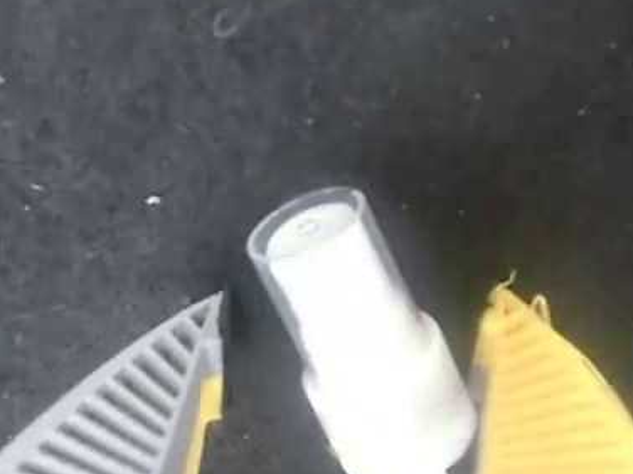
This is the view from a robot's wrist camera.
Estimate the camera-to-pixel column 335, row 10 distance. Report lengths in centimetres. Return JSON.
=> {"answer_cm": 10.4}
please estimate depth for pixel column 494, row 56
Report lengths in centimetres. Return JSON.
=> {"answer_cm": 10.7}
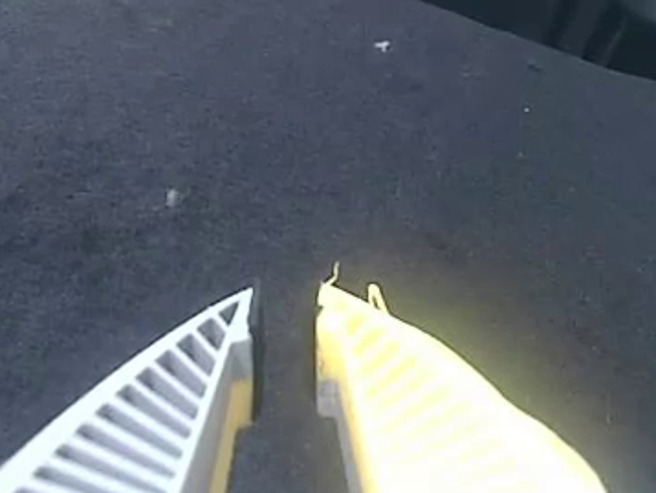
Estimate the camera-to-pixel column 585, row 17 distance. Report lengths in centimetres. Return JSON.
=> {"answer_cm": 68.1}
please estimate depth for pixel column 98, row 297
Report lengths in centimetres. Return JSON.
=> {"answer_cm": 30.5}
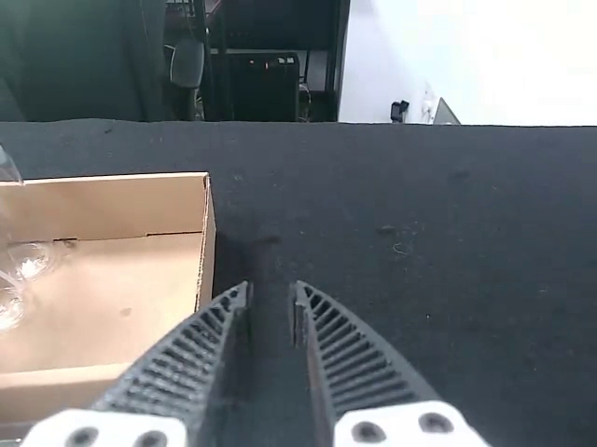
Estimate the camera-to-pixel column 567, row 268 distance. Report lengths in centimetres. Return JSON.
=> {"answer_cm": 28.3}
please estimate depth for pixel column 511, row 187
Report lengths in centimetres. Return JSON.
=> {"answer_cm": 34.3}
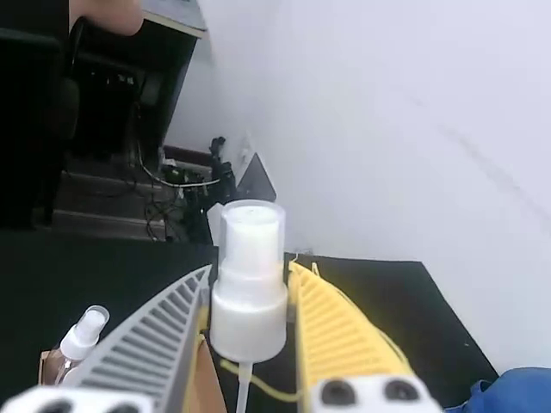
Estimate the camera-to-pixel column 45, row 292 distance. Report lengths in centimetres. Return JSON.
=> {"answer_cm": 46.5}
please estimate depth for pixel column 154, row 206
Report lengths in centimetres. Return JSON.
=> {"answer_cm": 174.2}
